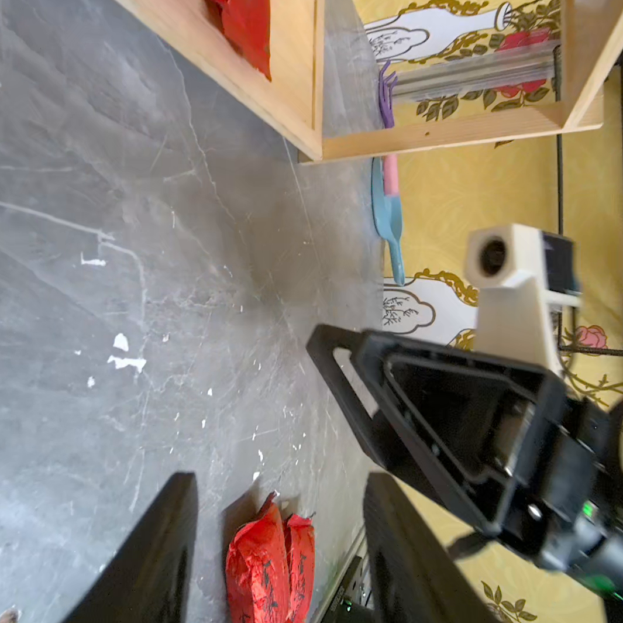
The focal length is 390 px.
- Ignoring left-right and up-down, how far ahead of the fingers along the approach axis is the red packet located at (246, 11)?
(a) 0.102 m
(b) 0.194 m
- (b) 0.194 m
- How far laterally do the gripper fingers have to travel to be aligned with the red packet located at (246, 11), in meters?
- 0.016 m left
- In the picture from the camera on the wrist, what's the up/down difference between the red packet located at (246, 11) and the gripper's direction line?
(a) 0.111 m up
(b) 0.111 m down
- (a) 0.111 m up
